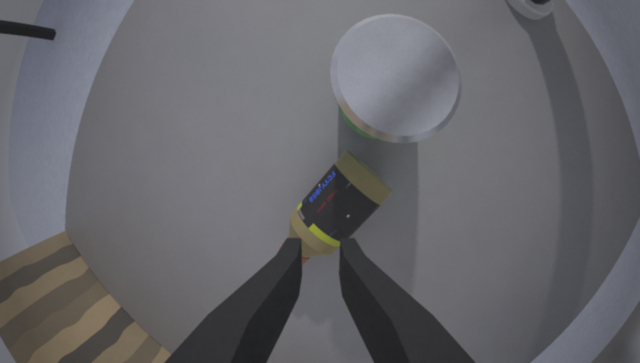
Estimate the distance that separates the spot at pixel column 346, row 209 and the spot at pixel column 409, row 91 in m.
Around 0.103 m.

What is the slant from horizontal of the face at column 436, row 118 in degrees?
Around 0°.

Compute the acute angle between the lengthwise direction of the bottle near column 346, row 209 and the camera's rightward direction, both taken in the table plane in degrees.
Around 50°.

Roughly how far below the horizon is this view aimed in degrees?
Around 77°.

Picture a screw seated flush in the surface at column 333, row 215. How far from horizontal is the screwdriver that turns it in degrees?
Around 86°.

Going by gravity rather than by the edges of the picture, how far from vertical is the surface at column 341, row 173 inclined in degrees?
Around 46°.

